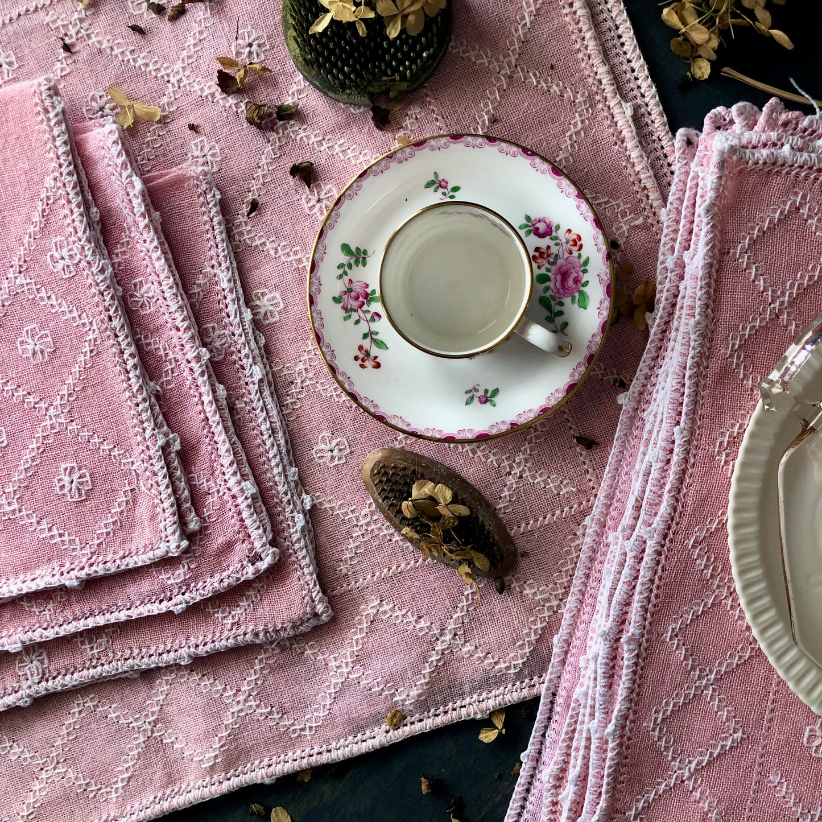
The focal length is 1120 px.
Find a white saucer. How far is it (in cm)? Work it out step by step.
Position in the image: (488, 374)
Edge pixels: (375, 416), (545, 160)
Size in the image = √((545 − 375)² + (416 − 160)²) = 307 px
Real size ≈ 11.9 cm
Depth = focal length × real size / size in the image = 1120 × 11.9 / 307 = 43.4 cm
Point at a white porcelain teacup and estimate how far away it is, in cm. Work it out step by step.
Position in the image: (459, 283)
Edge pixels: (392, 235), (566, 355)
Size in the image = √((566 − 392)² + (355 − 235)²) = 211 px
Real size ≈ 8.1 cm
Depth = focal length × real size / size in the image = 1120 × 8.1 / 211 = 43.0 cm
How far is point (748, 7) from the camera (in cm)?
44.1
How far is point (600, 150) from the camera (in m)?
0.451
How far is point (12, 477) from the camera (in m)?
0.438
